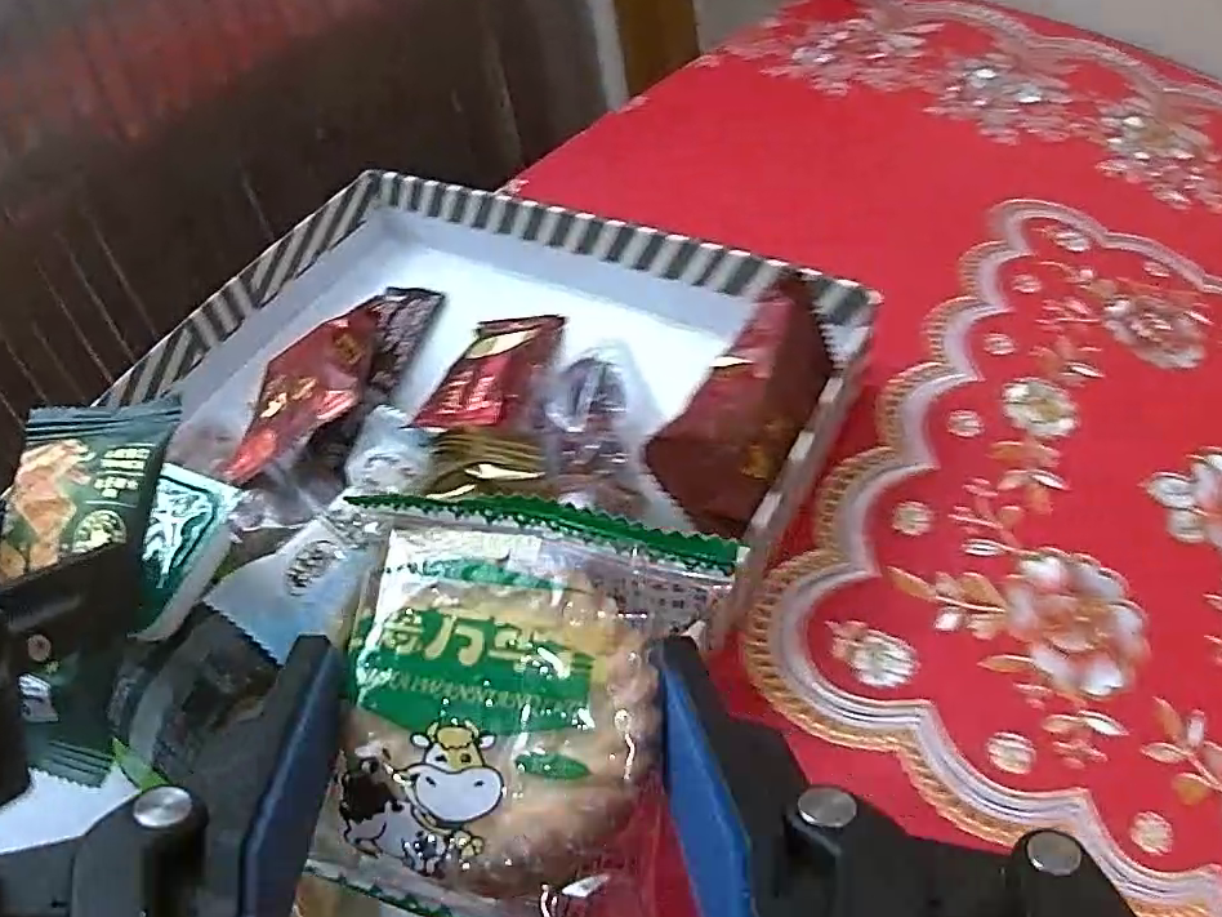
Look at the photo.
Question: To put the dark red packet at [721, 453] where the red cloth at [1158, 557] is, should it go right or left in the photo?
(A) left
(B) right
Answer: (B)

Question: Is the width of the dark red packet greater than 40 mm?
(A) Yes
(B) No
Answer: (B)

